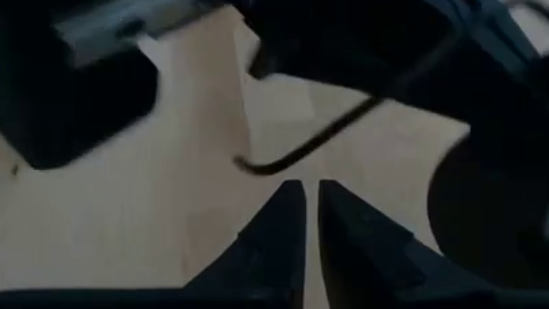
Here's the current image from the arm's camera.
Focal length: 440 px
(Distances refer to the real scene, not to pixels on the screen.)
distance from pixel <151, 261> to pixel <242, 51> is roughly 0.153 metres
In this image, the depth of pixel <242, 51> is roughly 0.303 metres.
Out of pixel <320, 80> and pixel <296, 169>, the one further from the camera is pixel <296, 169>.
Taking depth into account, pixel <335, 270> and pixel <364, 143> are 0.187 metres apart.
The scene depth at pixel <84, 178> is 0.245 metres.
Pixel <151, 261> appears at a camera distance of 0.224 metres.
